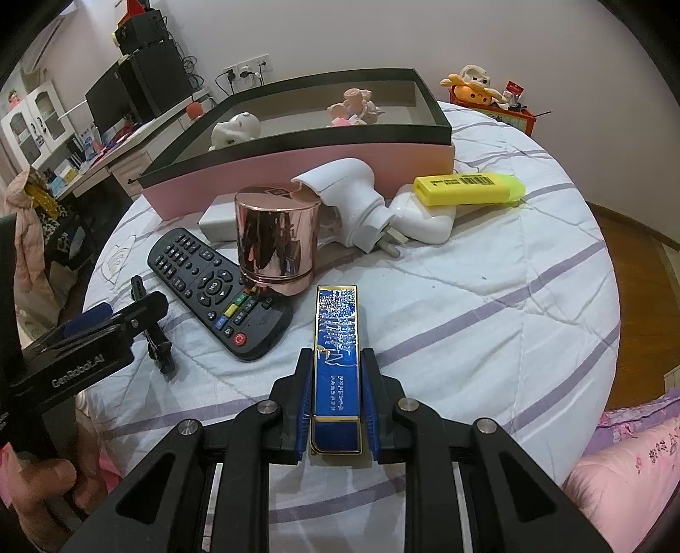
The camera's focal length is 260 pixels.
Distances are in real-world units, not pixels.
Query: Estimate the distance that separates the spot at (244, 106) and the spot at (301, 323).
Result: 14.7 in
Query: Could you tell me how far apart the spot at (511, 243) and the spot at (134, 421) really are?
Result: 10.6 in
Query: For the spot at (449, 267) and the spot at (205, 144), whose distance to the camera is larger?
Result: The spot at (205, 144)
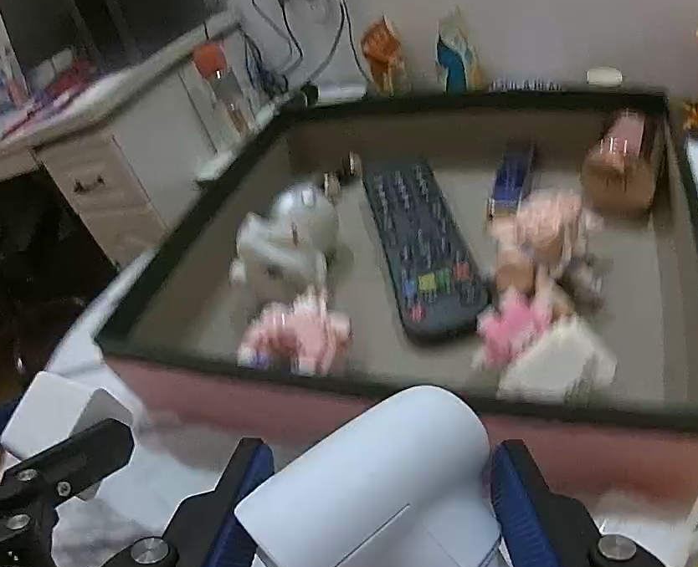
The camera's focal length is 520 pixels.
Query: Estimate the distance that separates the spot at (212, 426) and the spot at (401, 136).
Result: 9.1 in
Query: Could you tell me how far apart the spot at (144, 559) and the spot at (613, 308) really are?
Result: 8.9 in
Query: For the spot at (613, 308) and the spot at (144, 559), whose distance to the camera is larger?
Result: The spot at (613, 308)
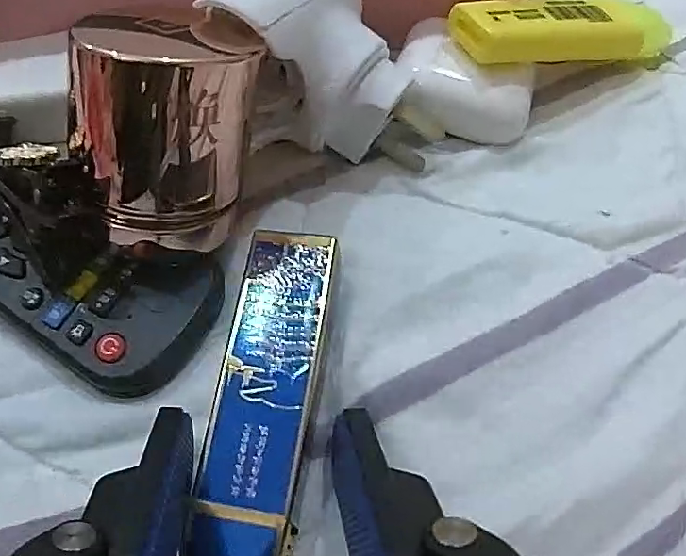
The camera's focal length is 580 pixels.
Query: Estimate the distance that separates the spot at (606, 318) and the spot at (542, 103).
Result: 3.0 in
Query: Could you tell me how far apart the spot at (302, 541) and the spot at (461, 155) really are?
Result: 4.3 in
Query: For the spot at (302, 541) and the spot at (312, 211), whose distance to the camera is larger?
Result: The spot at (312, 211)
